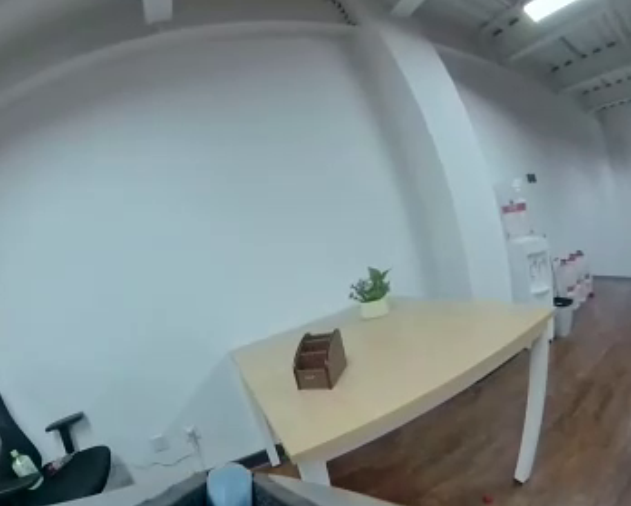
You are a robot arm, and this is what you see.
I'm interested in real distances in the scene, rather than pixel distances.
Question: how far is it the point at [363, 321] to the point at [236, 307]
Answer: 2 feet

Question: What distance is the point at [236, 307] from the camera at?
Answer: 4 feet

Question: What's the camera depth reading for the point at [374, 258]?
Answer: 6 feet

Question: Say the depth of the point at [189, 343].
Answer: 4 feet

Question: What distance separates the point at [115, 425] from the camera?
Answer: 3 feet

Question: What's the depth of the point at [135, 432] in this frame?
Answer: 3 feet

